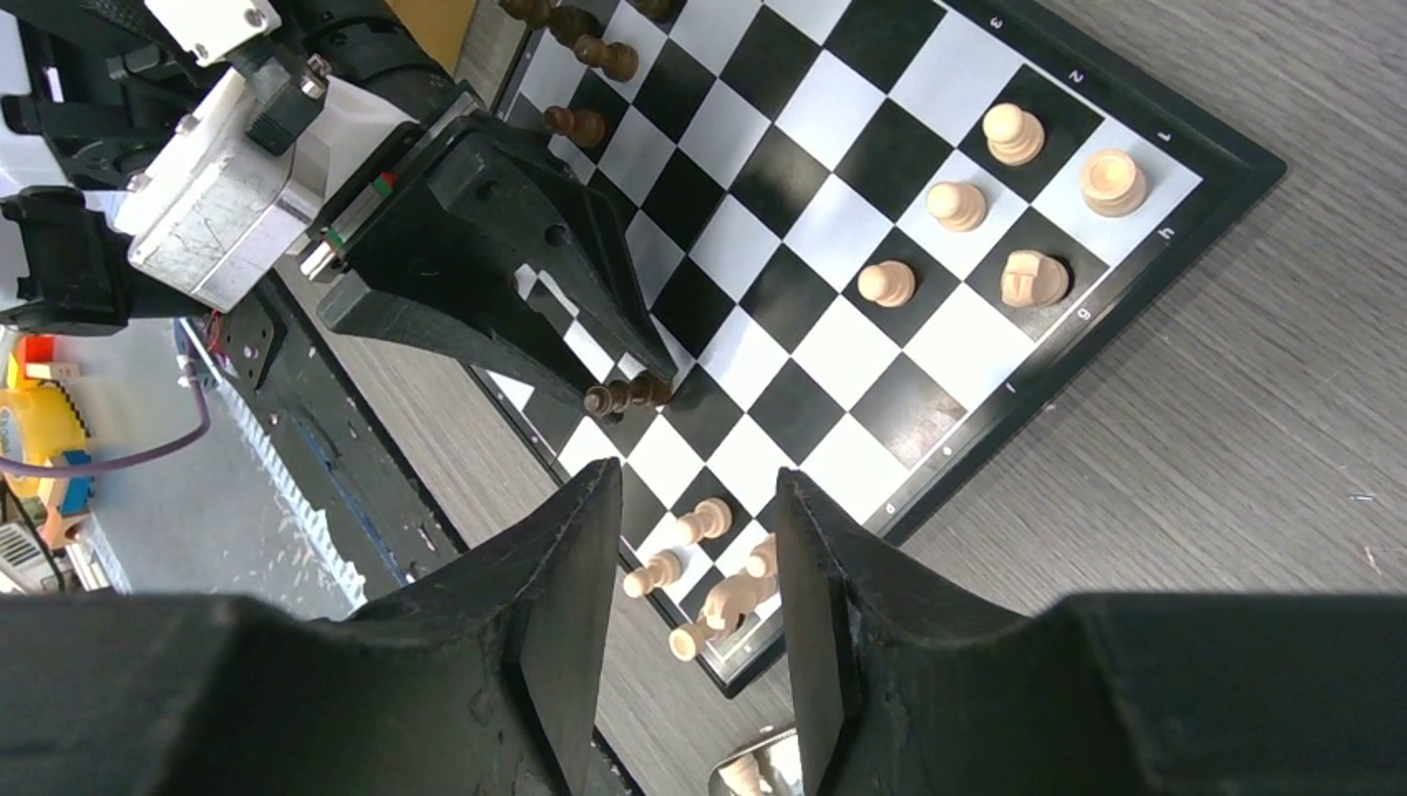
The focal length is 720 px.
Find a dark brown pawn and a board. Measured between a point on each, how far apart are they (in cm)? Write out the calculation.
Dark brown pawn: pixel (578, 125), depth ≈ 31.3 cm
Board: pixel (793, 116), depth ≈ 27.1 cm
Offset in the image plane ≈ 9.0 cm
Depth offset = 31.3 - 27.1 = 4.2 cm
Distance = √(offset in the image plane² + depth offset²) = √(9.0² + 4.2²) = 9.9 cm
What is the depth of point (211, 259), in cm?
17.2
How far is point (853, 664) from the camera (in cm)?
6.7
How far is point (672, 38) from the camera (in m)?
0.295
